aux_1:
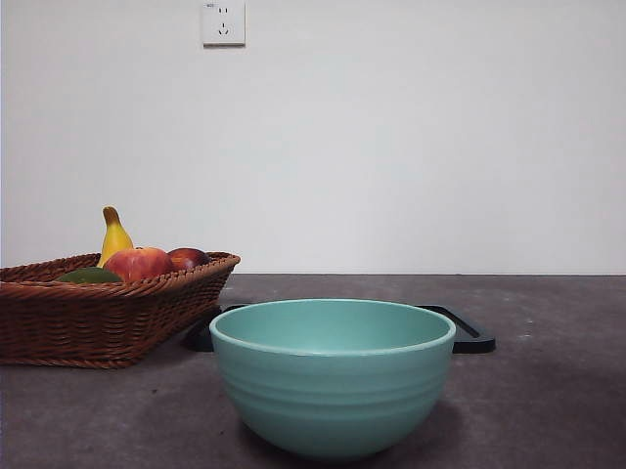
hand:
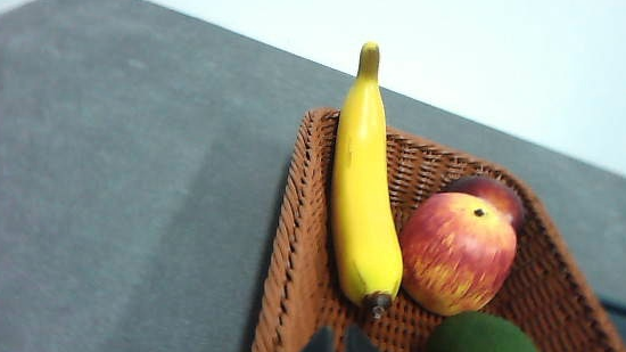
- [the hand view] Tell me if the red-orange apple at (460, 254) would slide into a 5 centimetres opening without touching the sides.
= nope
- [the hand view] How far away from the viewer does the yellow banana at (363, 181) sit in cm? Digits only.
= 33.8
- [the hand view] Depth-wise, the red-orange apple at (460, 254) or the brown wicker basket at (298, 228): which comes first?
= brown wicker basket
